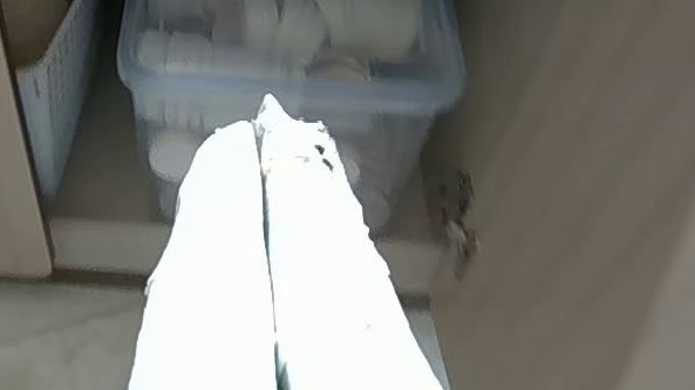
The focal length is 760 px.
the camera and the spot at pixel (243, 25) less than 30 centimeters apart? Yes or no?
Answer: No.
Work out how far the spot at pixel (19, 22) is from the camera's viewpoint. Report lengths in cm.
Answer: Approximately 66.2 centimeters.
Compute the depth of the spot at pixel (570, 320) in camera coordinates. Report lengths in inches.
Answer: Approximately 22.5 inches.
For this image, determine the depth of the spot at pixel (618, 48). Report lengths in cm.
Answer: Approximately 50.6 centimeters.
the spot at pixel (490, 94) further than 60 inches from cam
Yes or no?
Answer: No.
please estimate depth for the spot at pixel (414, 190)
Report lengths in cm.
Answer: Approximately 83.8 centimeters.
